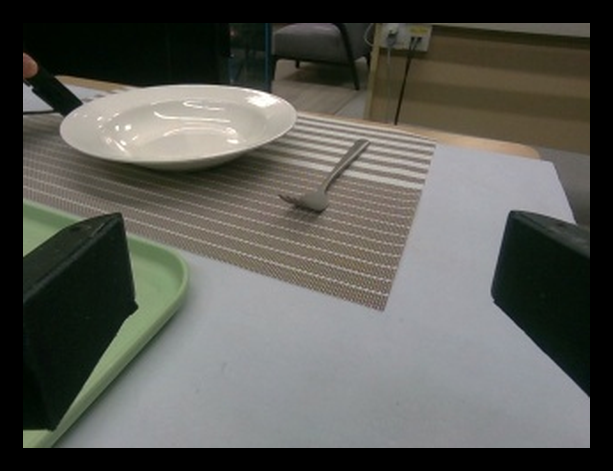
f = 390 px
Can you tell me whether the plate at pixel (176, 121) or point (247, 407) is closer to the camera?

Point (247, 407)

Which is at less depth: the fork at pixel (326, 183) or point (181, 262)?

Point (181, 262)

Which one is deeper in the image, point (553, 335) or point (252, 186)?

Point (252, 186)

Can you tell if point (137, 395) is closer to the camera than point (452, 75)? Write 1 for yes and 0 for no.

1

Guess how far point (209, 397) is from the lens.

16.6cm

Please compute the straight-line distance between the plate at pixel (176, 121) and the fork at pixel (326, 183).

19.7cm

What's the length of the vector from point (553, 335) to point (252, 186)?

27.0cm

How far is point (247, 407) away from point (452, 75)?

149.0cm

